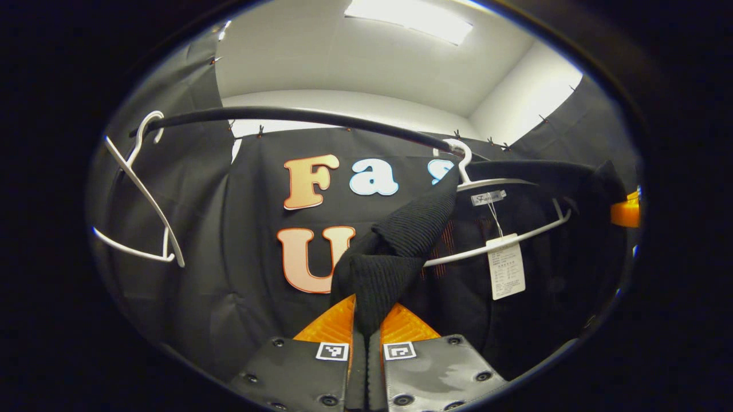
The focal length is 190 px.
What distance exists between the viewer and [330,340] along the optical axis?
0.070 m

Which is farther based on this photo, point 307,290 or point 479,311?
point 307,290

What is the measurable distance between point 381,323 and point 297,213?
0.738 m

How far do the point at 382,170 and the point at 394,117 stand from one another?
3.985ft

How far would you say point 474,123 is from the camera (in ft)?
7.063

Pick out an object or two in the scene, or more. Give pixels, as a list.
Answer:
- white plastic hanger [499, 245]

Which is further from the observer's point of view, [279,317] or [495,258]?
[279,317]

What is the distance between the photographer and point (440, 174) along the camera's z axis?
0.887 m

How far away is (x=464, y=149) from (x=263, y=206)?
32.41 inches

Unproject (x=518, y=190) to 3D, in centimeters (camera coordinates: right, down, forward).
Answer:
(22.8, -3.3, 20.3)

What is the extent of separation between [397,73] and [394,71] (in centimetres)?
4.3

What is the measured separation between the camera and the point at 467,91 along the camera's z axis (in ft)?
5.681

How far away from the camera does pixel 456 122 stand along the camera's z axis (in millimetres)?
1945

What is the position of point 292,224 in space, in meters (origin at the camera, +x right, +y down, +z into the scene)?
(-0.314, 0.071, 0.736)

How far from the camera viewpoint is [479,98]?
1810 millimetres

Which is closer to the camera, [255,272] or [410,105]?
[255,272]

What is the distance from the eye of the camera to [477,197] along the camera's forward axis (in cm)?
22.2

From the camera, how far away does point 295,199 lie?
78.6cm
